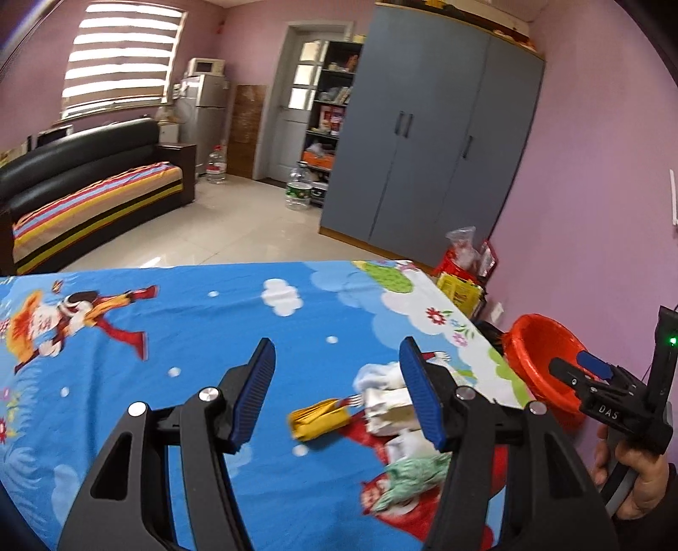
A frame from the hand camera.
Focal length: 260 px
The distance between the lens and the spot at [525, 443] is 0.050 m.
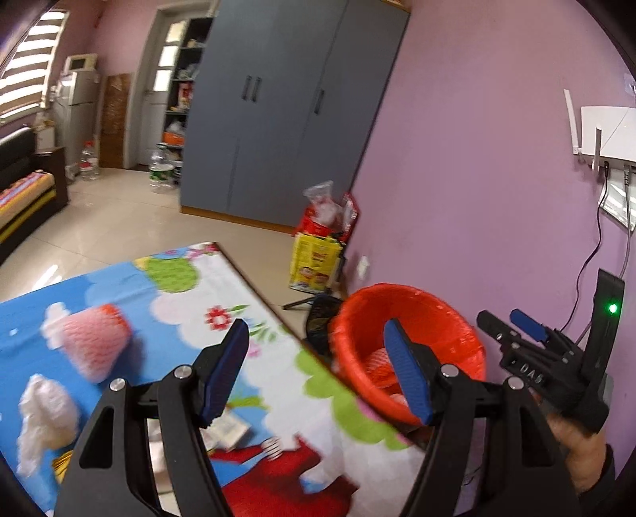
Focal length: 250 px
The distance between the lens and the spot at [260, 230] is 1.744 m.
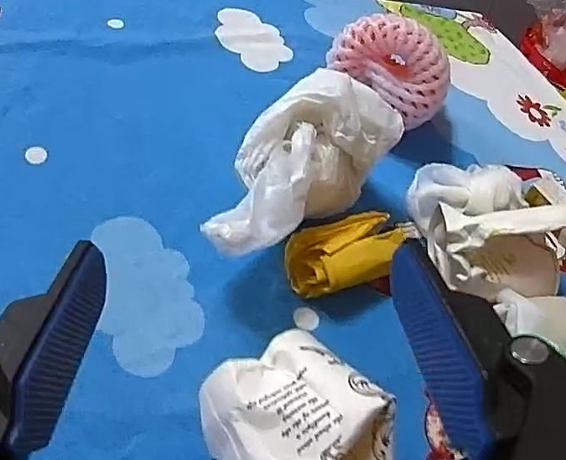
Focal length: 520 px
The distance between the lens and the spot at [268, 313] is 0.240 m.
